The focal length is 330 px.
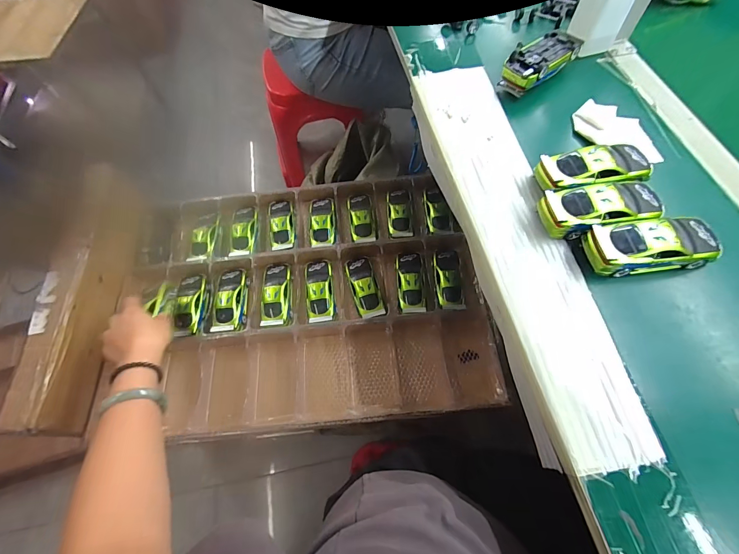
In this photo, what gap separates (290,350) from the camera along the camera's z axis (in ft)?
1.936

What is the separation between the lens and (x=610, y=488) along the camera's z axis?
0.280m

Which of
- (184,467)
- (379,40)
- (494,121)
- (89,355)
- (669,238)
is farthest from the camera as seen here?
(184,467)

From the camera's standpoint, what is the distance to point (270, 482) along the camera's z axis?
38.05 inches

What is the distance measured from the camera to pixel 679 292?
559 mm

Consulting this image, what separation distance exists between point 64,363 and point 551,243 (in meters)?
0.669

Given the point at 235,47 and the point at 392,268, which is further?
the point at 235,47

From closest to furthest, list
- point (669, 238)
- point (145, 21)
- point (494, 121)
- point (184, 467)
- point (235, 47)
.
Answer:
point (669, 238) → point (494, 121) → point (184, 467) → point (145, 21) → point (235, 47)

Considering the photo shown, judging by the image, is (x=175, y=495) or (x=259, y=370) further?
(x=175, y=495)

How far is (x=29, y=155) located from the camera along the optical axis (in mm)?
1446

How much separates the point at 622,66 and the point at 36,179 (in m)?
1.989

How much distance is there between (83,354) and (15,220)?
1.226 meters

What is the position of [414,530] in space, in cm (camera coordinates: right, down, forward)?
(4.3, 24.0, 31.6)

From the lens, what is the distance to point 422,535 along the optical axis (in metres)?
0.311

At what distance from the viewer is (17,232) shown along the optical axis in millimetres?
1269

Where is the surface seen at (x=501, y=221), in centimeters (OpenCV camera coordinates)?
(15.8, -6.6, 39.9)

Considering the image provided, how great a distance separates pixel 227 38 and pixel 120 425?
2.290 m

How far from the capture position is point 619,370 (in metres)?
0.316

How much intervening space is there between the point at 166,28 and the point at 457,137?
2.180 m

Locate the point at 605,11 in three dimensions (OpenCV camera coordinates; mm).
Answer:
(327, -367, 462)

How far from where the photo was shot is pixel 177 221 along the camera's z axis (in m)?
0.671

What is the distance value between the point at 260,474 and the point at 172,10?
2364mm

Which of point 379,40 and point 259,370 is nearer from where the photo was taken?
point 259,370
